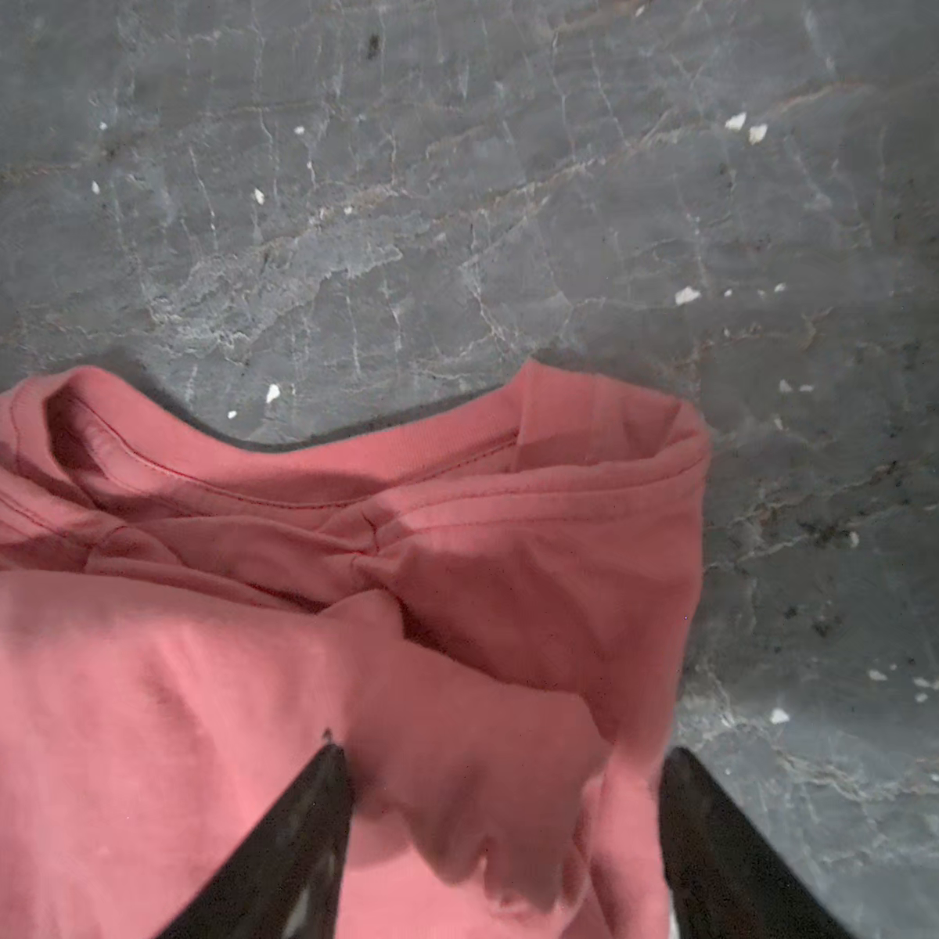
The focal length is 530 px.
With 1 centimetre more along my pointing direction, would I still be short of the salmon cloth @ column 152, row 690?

Yep

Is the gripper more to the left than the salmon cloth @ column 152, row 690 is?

Nope

